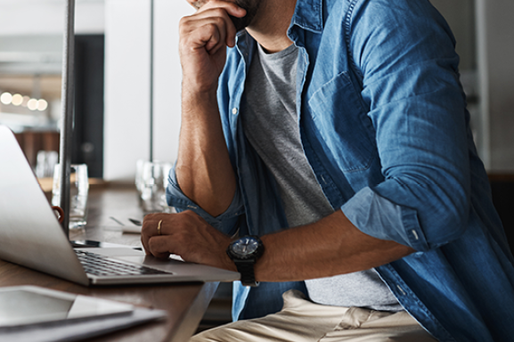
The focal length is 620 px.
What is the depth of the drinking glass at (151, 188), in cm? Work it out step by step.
Edge pixels: (153, 161), (153, 211)
True size ≈ 16.7 cm
Apparent size = 211 - 161 = 50 px
Distance = focal length * true size / apparent size = 620 * 16.7 / 50 = 207.1 cm
